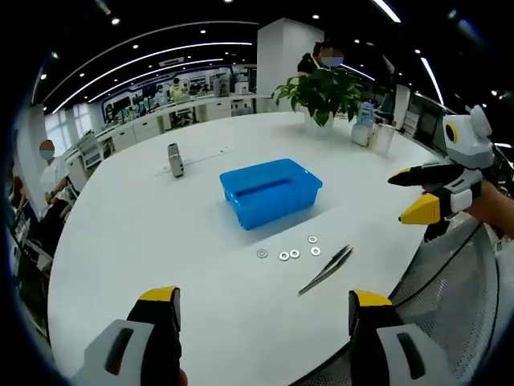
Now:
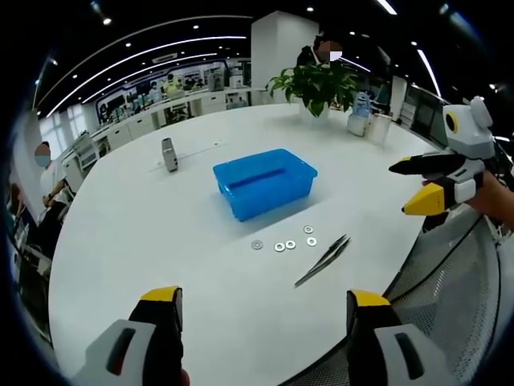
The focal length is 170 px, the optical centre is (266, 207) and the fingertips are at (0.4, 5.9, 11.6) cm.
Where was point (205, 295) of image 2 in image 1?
[208, 299]
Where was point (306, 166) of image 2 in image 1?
[311, 176]
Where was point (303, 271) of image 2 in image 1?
[306, 280]
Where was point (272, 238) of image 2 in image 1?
[277, 247]
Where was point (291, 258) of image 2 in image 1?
[295, 267]
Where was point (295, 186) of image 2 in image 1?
[300, 196]
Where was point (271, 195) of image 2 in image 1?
[277, 204]
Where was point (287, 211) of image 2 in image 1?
[292, 221]
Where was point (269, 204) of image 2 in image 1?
[274, 213]
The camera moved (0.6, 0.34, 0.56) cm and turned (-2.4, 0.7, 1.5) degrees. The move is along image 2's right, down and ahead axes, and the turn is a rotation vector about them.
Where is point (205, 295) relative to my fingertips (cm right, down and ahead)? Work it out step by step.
In image 1: (208, 299)
Lens distortion: too large to triangulate
Depth ≈ 19.1 cm
Right of the camera ≈ -8.0 cm
Down from the camera ≈ 11.6 cm
From the fingertips = (right, down, depth) − fingertips = (-8.0, 11.6, 19.1) − (0.4, 5.9, 11.6) = (-8.4, 5.7, 7.5) cm
Between the fingers? no
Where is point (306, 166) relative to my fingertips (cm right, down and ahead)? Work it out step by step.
In image 1: (311, 176)
Lens distortion: small
Corrected for the turn = (311, 176) rotated by (2.4, -0.7, -1.5) degrees = (308, 168)
Shift in x = 308 − 306 = 2 px, too small to triangulate
Depth ≈ 31.7 cm
Right of the camera ≈ 7.8 cm
Down from the camera ≈ -8.0 cm
From the fingertips = (right, down, depth) − fingertips = (7.8, -8.0, 31.7) − (0.4, 5.9, 11.6) = (7.4, -13.9, 20.1) cm
Between the fingers? no
